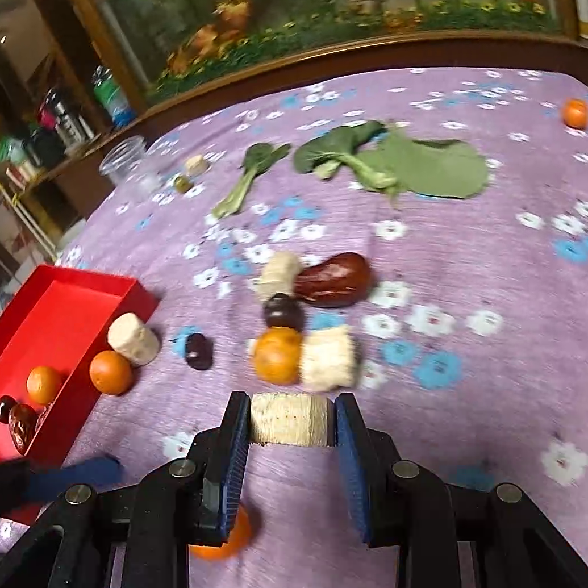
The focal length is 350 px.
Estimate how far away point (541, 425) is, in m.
0.134
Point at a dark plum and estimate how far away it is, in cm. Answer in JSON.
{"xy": [283, 312], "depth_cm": 21.2}
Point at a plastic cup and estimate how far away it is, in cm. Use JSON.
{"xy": [126, 161], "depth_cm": 42.0}
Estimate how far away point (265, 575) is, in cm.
13.4
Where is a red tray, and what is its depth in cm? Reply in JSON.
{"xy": [67, 312], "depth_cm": 33.6}
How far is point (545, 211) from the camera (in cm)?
21.5
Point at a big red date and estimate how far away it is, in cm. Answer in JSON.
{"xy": [332, 279], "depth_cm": 20.9}
